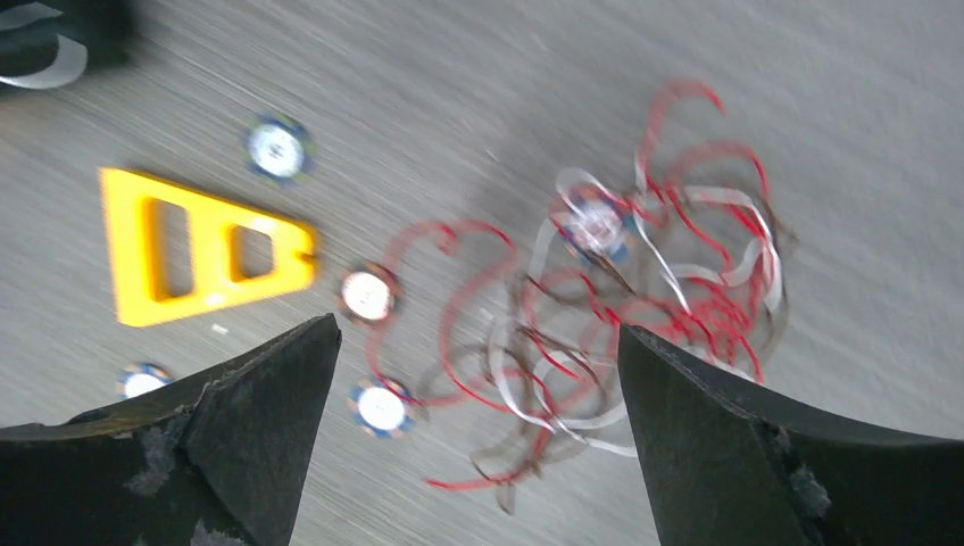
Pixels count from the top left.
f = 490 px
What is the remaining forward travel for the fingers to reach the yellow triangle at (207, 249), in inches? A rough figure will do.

4 inches

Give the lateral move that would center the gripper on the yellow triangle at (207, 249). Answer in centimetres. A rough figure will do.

left by 16 centimetres

